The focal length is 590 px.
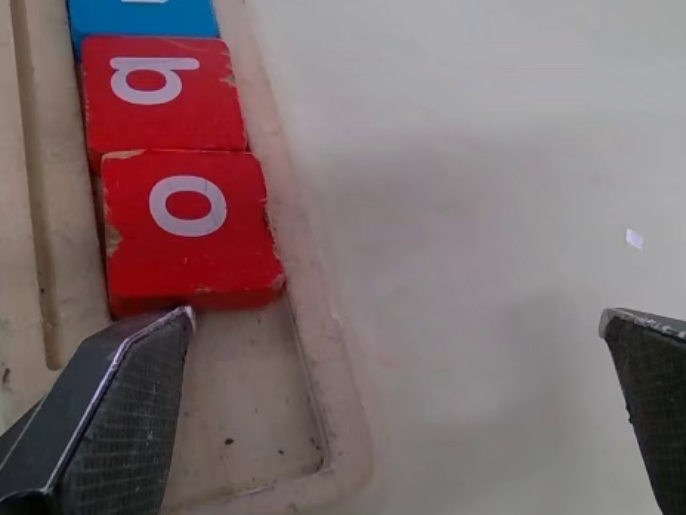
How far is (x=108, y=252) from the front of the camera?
0.321 ft

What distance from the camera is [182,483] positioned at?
0.297ft

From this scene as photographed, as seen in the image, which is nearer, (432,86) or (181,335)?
(181,335)

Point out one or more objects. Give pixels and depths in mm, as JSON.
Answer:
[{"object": "wooden tray", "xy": [271, 492], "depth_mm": 94}]

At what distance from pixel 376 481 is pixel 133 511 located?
45mm

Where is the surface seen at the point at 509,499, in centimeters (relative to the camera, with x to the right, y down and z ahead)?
(3.1, 4.5, 10.7)

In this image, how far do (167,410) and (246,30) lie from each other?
0.313 ft

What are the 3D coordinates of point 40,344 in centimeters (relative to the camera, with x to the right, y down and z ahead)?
(-5.0, 1.4, 9.3)

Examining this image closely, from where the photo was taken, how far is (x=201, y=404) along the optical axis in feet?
0.321

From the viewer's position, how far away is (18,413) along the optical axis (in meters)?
0.086

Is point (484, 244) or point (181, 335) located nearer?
point (181, 335)

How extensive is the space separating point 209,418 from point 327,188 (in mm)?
56

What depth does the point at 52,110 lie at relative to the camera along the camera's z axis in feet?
0.373

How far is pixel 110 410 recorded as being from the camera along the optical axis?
0.066 meters

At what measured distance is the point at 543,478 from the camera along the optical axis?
111 mm

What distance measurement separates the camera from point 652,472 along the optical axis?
90 millimetres

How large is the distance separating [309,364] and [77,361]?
4.5 cm
